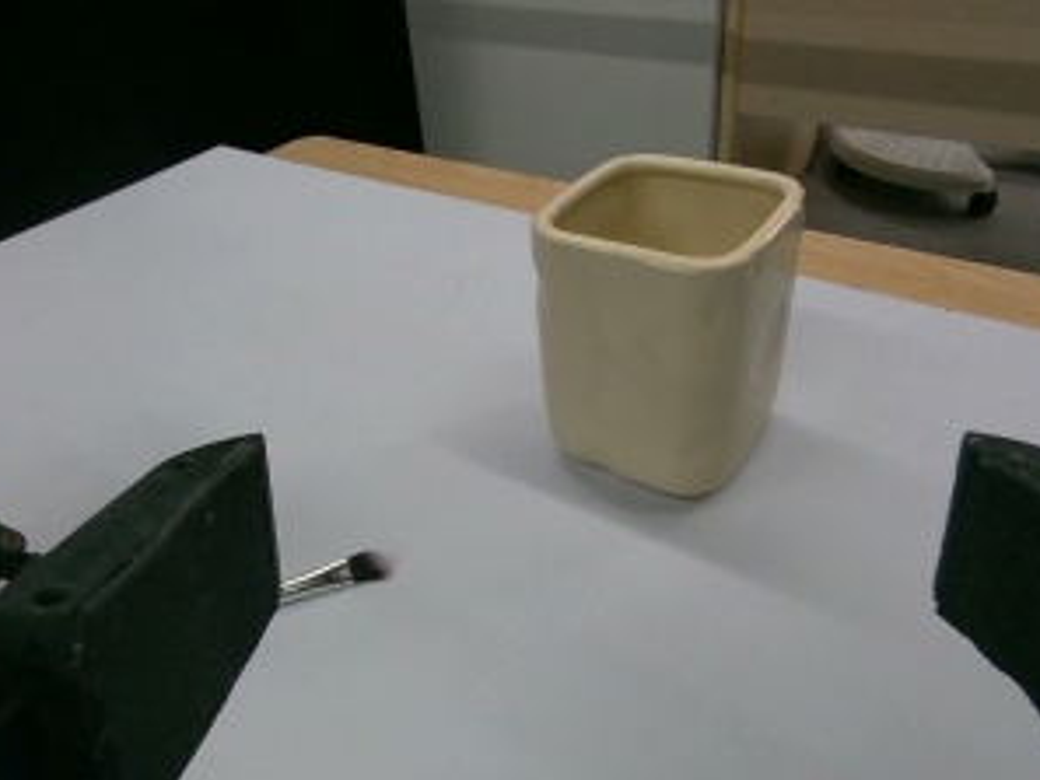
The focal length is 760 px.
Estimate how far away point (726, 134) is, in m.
1.49
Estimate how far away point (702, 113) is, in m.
1.49
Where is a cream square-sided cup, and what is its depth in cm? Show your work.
Position in the image: (635, 400)
Edges: (630, 481), (676, 159)
Size in pixels = √((676 − 630)² + (481 − 159)²) = 325 px
Real size ≈ 12.9 cm
Distance = focal length × real size ÷ size in pixels = 760 × 12.9 ÷ 325 = 30.2 cm
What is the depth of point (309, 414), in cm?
36.8
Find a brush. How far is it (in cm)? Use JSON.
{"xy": [355, 568], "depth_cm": 29.1}
